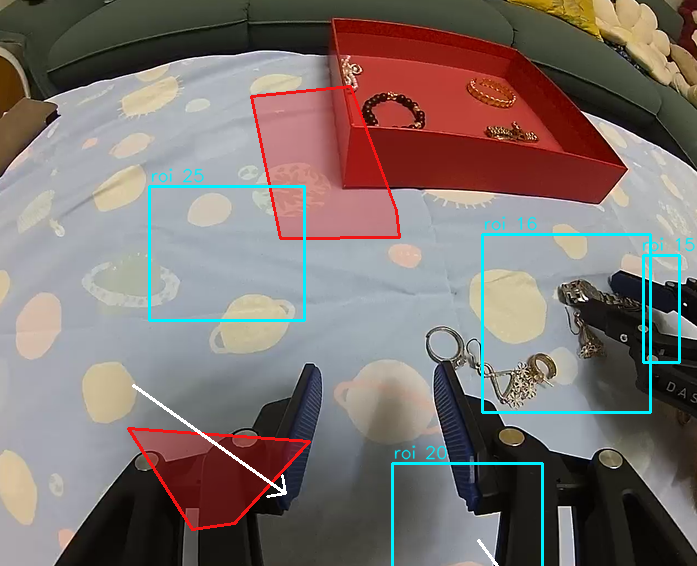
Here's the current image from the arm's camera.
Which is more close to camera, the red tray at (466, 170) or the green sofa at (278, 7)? the red tray
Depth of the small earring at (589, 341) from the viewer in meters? 0.177 m
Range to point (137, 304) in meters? 0.167 m
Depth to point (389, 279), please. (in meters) 0.189 m
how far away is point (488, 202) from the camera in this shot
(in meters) 0.227 m
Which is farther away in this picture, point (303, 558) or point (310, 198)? point (310, 198)
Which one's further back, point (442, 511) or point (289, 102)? point (289, 102)
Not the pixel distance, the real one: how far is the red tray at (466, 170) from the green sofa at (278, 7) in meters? 0.775 m
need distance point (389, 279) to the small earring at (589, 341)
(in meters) 0.137 m
